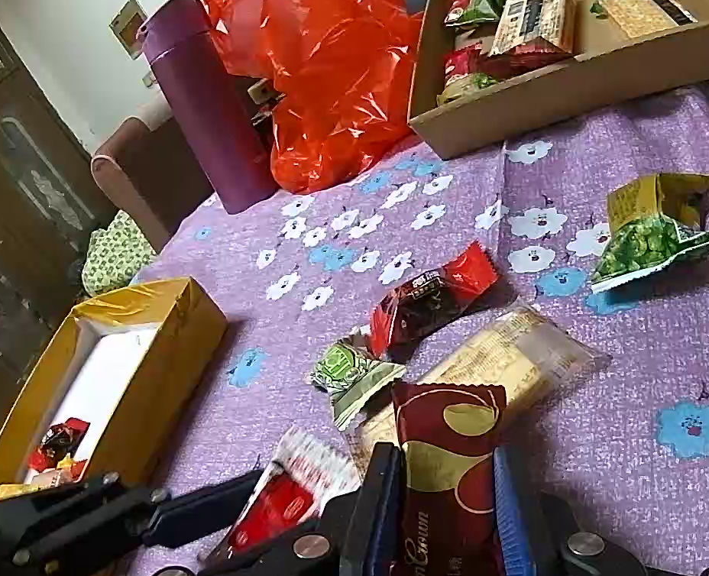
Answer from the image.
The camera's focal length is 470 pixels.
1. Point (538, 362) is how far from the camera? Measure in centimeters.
~15.0 cm.
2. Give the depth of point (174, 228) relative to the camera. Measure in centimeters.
~139.8 cm.
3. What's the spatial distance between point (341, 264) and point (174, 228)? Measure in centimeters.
~126.4 cm.
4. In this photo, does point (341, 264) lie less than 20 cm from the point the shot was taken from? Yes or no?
No.
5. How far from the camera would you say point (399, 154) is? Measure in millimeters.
~343 mm.
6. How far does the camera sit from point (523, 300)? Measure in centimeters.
~18.2 cm.
